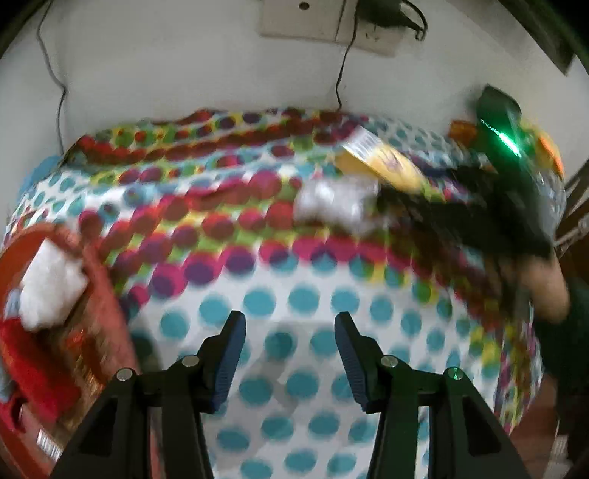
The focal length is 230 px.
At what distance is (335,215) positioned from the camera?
0.625 feet

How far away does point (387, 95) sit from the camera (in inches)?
10.82

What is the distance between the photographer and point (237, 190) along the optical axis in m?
0.209

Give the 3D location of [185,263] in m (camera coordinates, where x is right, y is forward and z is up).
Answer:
(-0.089, 0.174, -0.019)

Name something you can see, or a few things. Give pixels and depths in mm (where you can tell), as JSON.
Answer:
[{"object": "red round tray", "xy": [104, 288], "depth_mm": 116}, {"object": "box", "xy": [380, 163], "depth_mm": 213}, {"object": "green light", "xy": [509, 143]}, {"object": "dotted cloth", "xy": [293, 295], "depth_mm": 176}, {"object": "bag", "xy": [331, 204], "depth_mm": 187}]

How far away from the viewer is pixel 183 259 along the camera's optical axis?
17.5 centimetres

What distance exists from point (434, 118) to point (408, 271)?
307mm

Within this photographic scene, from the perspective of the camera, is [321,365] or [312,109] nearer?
[321,365]

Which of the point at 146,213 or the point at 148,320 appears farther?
the point at 146,213

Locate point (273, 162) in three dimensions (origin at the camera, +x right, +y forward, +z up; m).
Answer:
(-0.021, 0.232, 0.081)

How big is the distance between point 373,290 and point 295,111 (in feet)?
0.805

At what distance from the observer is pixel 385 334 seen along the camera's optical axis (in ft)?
0.559

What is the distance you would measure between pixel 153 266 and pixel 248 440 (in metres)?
0.158

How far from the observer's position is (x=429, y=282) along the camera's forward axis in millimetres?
199

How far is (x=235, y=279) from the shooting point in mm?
175

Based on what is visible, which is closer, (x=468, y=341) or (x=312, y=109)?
(x=468, y=341)

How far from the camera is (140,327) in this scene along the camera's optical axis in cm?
14.3

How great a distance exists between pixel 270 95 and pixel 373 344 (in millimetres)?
295
